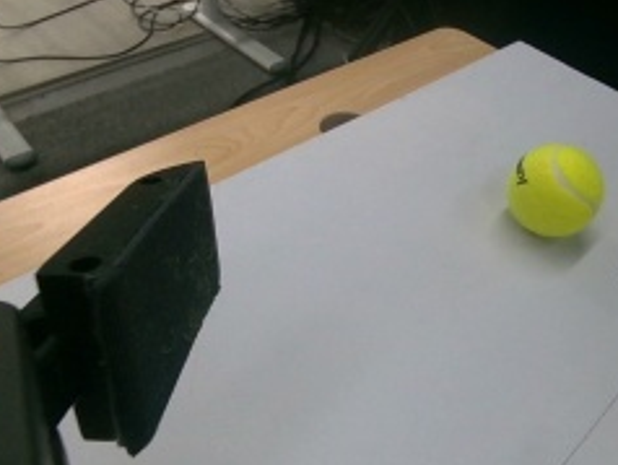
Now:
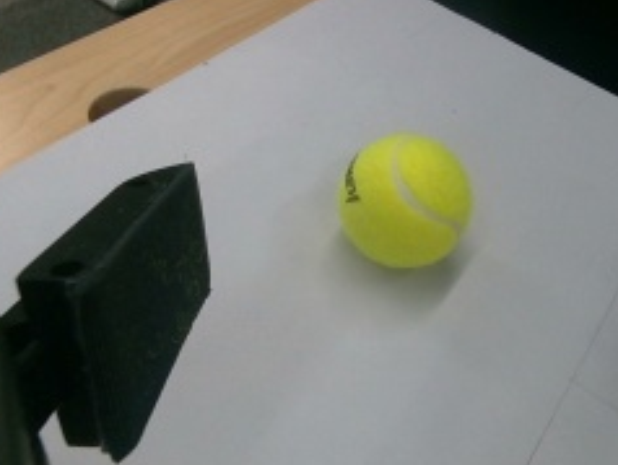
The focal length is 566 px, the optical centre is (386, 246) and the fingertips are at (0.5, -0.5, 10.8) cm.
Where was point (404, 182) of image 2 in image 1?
[560, 171]
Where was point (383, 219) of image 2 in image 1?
[543, 195]
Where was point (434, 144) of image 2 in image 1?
[581, 150]
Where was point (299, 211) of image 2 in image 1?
[474, 197]
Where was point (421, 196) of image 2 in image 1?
[571, 180]
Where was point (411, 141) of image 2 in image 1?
[564, 146]
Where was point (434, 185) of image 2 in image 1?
[581, 174]
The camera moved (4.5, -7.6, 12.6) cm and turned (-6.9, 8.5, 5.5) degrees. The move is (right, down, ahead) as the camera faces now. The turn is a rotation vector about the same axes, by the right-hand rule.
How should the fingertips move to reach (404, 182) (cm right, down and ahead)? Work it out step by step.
Match in image 1: (560, 171)
Lens distortion: small
With the camera's turn undone = (560, 171) rotated by (6.9, -8.5, -5.5) degrees = (464, 91)
Disparity in y = 91 - 182 = -91 px
Pixels from centre = 91 - 246 = -155 px
Depth = (focal length · move down - pixels from centre · move ahead) / disparity = (566 · (-7.6) - (-155) · 12.6) / (-91) = (-4301.6 - (-1953)) / (-91) = -2348.6 / (-91) = 25.8 cm
Right of the camera = (x - centre x) · depth / focal length = (404 - 386) · 25.8 / 566 = 0.8 cm
Down from the camera = (y - centre y) · depth / focal length = (182 - 246) · 25.8 / 566 = -2.9 cm
Offset = (right, down, depth) - fingertips = (0.8, -2.9, 25.8) - (0.5, -0.5, 10.8) = (0.3, -2.4, 15.0) cm
Is that point where the fingertips would close? no
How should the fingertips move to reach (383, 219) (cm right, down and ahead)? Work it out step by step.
Match in image 1: (543, 195)
Lens distortion: small
With the camera's turn undone = (543, 195) rotated by (6.9, -8.5, -5.5) degrees = (449, 117)
Disparity in y = 117 - 219 = -102 px
Pixels from centre = 117 - 246 = -129 px
Depth = (focal length · move down - pixels from centre · move ahead) / disparity = (566 · (-7.6) - (-129) · 12.6) / (-102) = (-4301.6 - (-1625.4)) / (-102) = -2676.2 / (-102) = 26.2 cm
Right of the camera = (x - centre x) · depth / focal length = (383 - 386) · 26.2 / 566 = -0.1 cm
Down from the camera = (y - centre y) · depth / focal length = (219 - 246) · 26.2 / 566 = -1.2 cm
Offset = (right, down, depth) - fingertips = (-0.1, -1.2, 26.2) - (0.5, -0.5, 10.8) = (-0.6, -0.7, 15.4) cm
Is that point where the fingertips would close? no
